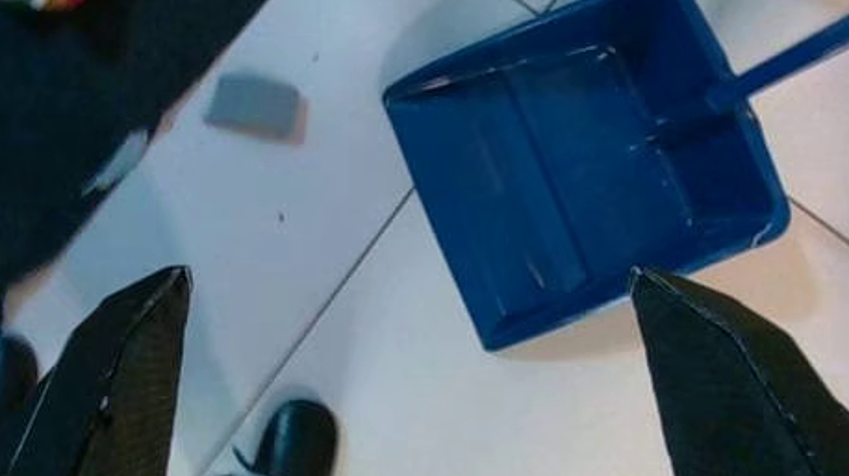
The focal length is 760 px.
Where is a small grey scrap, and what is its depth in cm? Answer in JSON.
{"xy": [254, 102], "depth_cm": 73.0}
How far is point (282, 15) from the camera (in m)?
0.748
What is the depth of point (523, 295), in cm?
71.5
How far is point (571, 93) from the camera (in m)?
0.750
